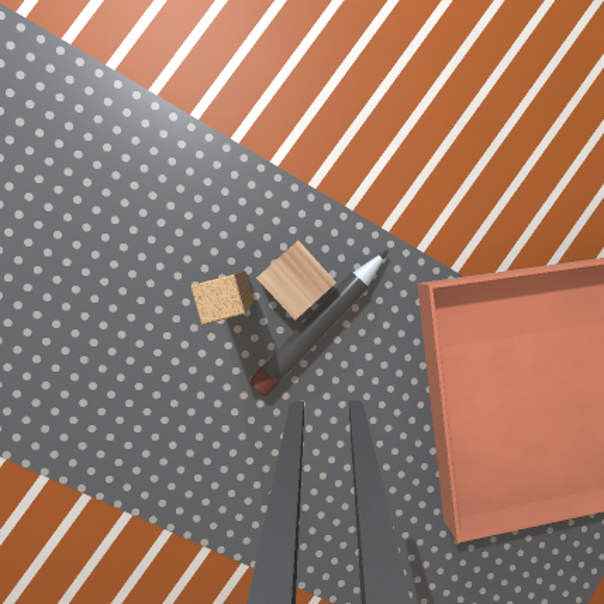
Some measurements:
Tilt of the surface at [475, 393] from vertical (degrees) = 90
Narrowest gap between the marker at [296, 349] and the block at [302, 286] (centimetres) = 0.5
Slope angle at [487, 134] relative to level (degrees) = 0
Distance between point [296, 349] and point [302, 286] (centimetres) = 4.5
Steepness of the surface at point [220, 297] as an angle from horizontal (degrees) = 0
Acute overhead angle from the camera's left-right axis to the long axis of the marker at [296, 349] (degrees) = 46
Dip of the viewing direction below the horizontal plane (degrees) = 84
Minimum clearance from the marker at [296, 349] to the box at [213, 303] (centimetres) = 3.5
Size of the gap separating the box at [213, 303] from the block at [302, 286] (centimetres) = 0.7
